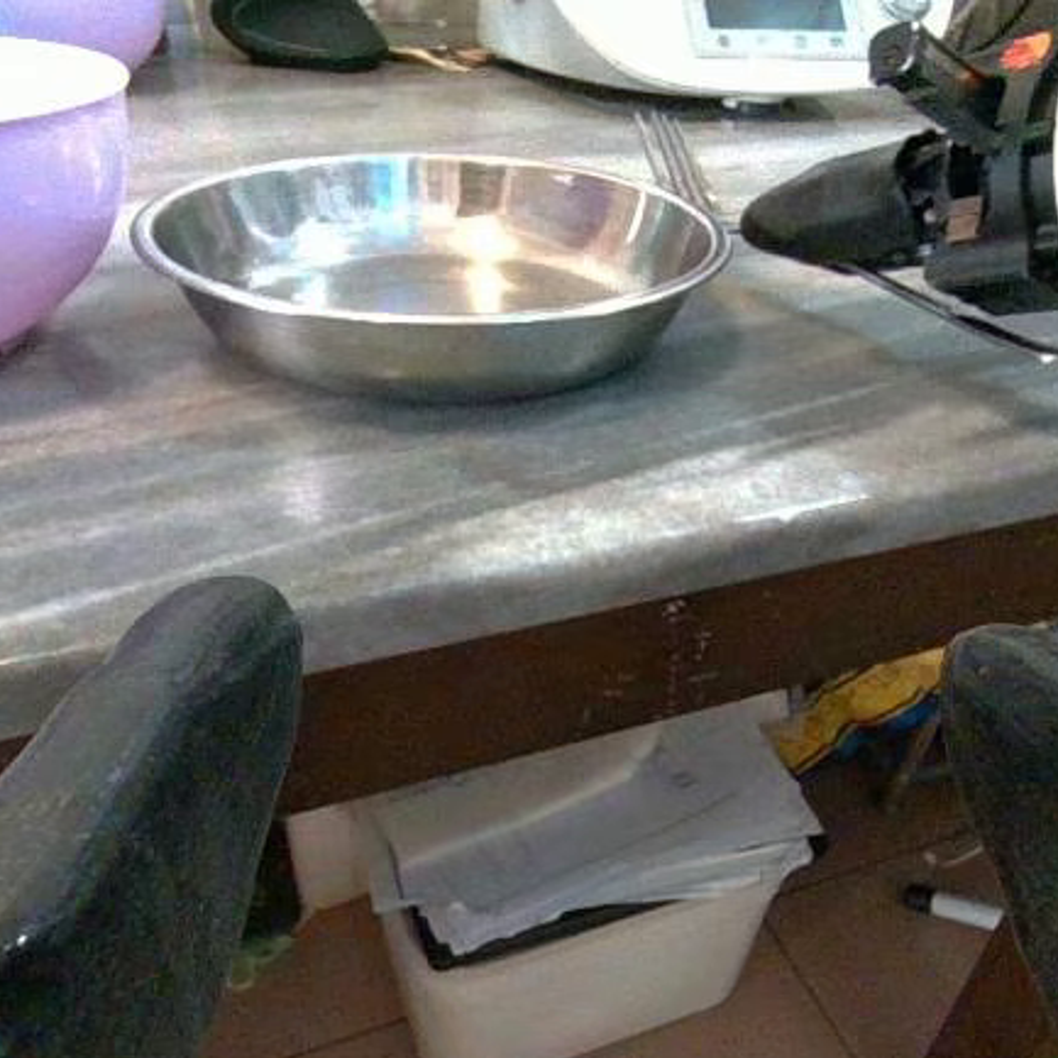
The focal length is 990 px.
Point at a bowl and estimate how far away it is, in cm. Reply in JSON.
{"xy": [455, 279], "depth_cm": 30.1}
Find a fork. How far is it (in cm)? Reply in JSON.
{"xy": [668, 147], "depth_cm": 48.7}
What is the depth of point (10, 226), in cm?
20.6
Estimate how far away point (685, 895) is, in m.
0.750
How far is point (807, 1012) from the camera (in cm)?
90.8
